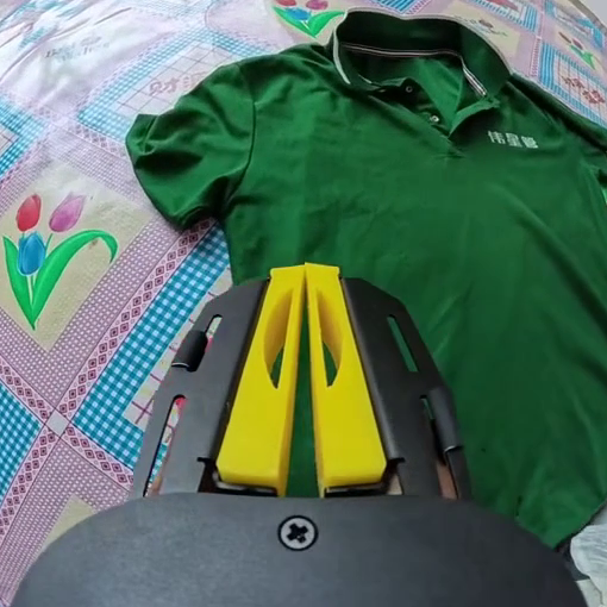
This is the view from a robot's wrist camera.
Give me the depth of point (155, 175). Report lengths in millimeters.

About 339mm.

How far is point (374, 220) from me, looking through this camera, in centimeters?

About 35.6cm.

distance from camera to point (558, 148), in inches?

About 17.3in.

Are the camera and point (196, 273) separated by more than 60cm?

No.

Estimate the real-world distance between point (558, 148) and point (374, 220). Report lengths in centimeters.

About 41.5cm.

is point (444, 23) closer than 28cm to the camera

No.

